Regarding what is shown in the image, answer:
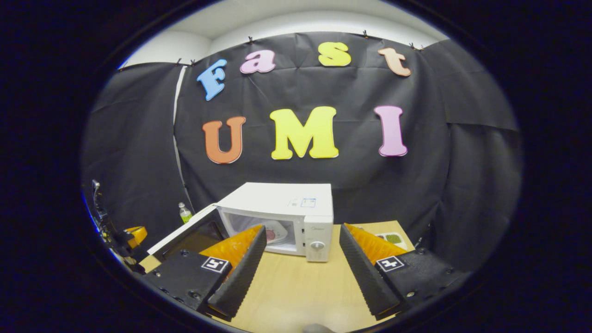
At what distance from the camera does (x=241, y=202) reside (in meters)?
0.508

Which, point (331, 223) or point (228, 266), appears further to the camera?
point (331, 223)

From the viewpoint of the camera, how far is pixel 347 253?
10.8 centimetres

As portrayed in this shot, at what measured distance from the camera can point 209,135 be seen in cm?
78.0

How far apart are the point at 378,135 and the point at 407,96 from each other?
354mm

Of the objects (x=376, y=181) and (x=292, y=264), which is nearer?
(x=292, y=264)

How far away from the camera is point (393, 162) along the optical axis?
669 mm

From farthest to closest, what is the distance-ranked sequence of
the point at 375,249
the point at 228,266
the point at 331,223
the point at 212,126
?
the point at 212,126 > the point at 331,223 > the point at 375,249 > the point at 228,266

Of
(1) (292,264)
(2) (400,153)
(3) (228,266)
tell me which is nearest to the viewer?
(3) (228,266)

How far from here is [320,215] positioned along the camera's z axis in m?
0.412

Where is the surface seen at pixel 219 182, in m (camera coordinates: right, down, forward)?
(-0.493, 0.091, 0.840)

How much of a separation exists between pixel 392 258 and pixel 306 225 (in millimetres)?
352

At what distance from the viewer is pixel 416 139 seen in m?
0.611

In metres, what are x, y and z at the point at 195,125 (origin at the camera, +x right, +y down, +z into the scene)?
(-0.679, -0.335, 0.771)

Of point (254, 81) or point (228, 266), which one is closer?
point (228, 266)

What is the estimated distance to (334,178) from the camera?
75.6 cm

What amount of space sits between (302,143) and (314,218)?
474mm

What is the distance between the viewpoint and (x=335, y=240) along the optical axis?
57.5 cm

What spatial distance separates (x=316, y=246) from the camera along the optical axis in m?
0.407

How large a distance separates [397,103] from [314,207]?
74.7 cm

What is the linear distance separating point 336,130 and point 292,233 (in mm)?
592

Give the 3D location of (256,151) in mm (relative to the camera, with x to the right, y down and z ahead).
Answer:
(-224, -112, 776)

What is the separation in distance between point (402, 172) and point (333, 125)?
0.477m
